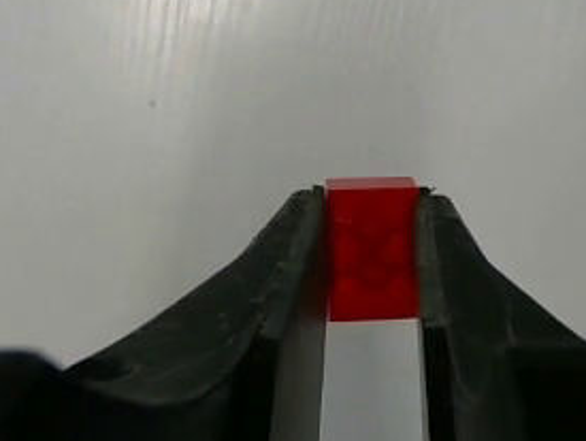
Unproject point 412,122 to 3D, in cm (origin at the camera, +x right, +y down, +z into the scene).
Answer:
(3.7, -3.0, 25.2)

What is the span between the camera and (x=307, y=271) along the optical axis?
0.360ft

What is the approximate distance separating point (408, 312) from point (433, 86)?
119mm

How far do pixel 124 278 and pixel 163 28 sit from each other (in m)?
0.07

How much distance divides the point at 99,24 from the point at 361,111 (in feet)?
0.26

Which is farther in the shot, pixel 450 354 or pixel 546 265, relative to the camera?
pixel 546 265

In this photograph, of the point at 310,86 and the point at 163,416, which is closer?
the point at 163,416

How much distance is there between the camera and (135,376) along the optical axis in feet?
0.25

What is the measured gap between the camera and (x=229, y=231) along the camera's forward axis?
0.840 feet

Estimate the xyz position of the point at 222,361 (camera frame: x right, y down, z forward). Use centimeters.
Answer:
(-0.6, 1.2, 7.9)

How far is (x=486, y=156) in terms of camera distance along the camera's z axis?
0.26 metres

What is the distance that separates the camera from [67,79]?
9.63 inches

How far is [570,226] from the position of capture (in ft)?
0.86

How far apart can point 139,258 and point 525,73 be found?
129mm

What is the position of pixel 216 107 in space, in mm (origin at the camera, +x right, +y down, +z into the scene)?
(-22, -33, 248)

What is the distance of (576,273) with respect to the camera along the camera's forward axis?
265 millimetres

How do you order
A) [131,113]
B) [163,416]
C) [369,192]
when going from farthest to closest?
[131,113], [369,192], [163,416]

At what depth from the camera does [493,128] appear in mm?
254

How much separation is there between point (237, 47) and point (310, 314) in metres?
0.15

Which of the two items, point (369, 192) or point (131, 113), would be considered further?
point (131, 113)

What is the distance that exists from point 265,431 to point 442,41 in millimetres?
192

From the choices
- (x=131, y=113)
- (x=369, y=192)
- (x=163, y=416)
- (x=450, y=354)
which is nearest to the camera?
(x=163, y=416)

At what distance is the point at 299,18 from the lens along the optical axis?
0.24 metres
